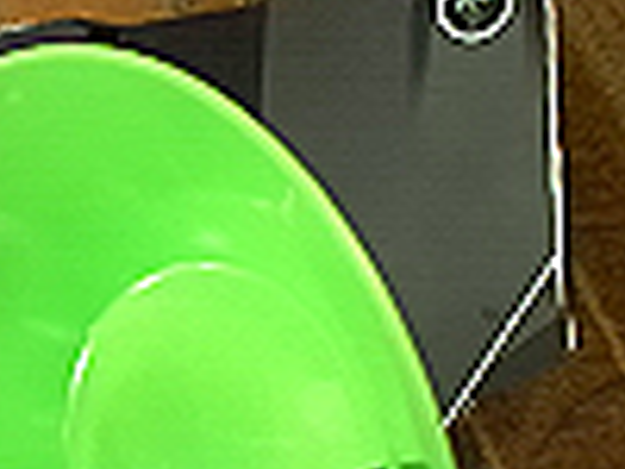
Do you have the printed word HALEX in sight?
No.
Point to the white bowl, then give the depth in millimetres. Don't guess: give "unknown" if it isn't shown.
unknown
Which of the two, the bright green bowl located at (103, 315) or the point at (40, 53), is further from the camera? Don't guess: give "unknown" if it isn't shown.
I'd go with the bright green bowl located at (103, 315).
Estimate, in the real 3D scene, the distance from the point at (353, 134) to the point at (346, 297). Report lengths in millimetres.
It comes to 335 millimetres.
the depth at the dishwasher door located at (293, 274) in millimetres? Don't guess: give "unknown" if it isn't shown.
unknown
